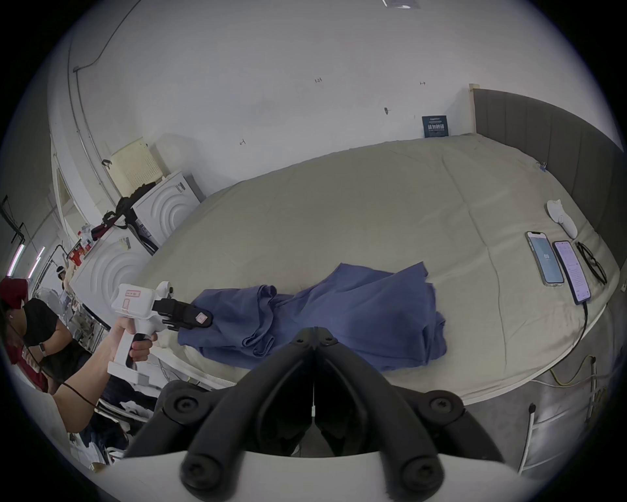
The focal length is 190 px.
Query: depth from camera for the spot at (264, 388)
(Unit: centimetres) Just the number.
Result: 5.4
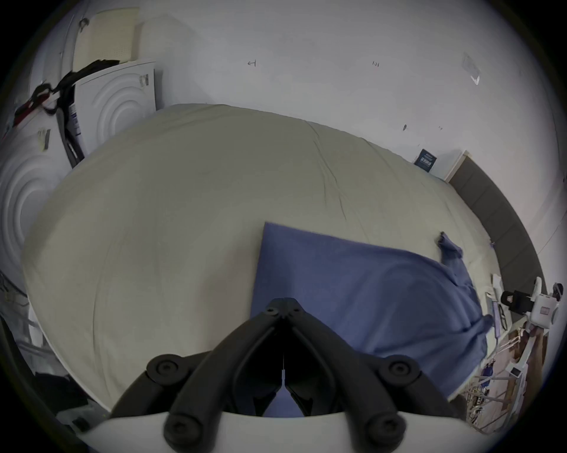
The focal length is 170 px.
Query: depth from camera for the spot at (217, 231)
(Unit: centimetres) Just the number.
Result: 23.5
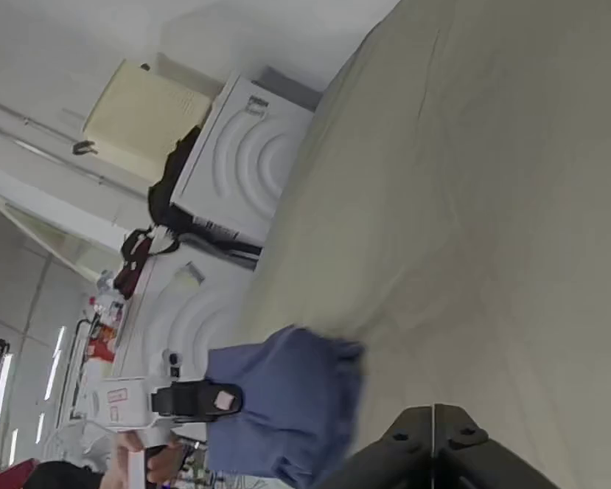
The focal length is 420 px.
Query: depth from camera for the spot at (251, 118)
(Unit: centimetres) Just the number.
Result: 147.8
